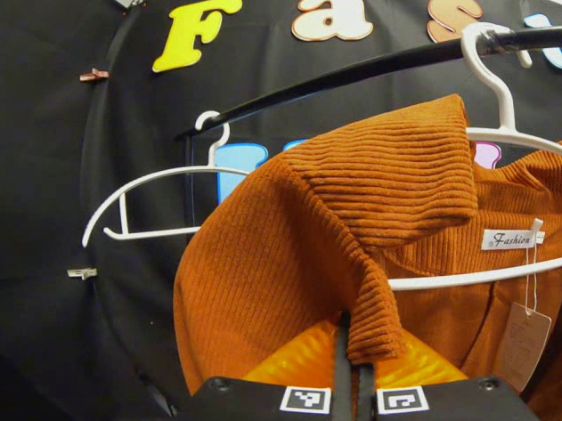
### How far does the camera sit from the point at (175,196)?
810 mm.

### Looking at this photo, what's the depth of the point at (234,128)?
731 mm.

### what depth is the point at (446,6) at
558 mm.

### Is the point at (415,179) less than 70 mm from the camera? Return a boolean.
False

### Tell me the distance from the camera to the point at (535,79).
508 mm.

### Distance of the point at (206,43) from the lens?
746 mm.

### Could you check if the point at (164,88) is closer to the camera than 300 mm? Return a boolean.
False

